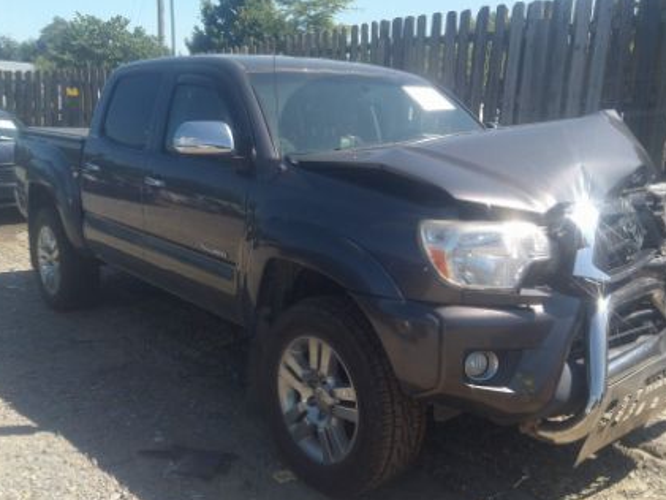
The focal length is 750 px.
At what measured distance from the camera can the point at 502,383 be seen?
2.78 meters

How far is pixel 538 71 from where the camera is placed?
7304 mm

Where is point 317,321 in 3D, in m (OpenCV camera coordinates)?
(-0.07, 0.31, 3.22)

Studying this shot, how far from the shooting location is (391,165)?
3076mm

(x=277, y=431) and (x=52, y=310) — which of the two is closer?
(x=277, y=431)

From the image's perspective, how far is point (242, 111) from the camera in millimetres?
3988

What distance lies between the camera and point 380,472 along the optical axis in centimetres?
310

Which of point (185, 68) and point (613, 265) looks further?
point (185, 68)

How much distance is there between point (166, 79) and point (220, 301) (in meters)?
1.60

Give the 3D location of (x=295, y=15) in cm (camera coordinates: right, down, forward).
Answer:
(-169, -1056, 3404)

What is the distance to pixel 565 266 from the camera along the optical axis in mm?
2877

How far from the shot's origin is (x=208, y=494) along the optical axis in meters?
3.42

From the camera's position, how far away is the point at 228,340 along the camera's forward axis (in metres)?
5.50

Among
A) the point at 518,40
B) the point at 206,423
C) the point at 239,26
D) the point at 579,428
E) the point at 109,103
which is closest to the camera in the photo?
the point at 579,428

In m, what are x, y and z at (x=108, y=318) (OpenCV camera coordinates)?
(-1.82, 0.56, 6.14)

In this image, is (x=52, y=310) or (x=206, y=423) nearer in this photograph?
(x=206, y=423)

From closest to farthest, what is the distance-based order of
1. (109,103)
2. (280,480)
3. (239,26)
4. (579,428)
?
(579,428) → (280,480) → (109,103) → (239,26)

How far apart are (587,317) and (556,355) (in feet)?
0.70

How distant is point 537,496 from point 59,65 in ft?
157

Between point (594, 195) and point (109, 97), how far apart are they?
3.79m

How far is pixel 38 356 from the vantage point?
528cm

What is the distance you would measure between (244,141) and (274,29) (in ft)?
107

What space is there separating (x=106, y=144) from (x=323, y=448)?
9.96 ft
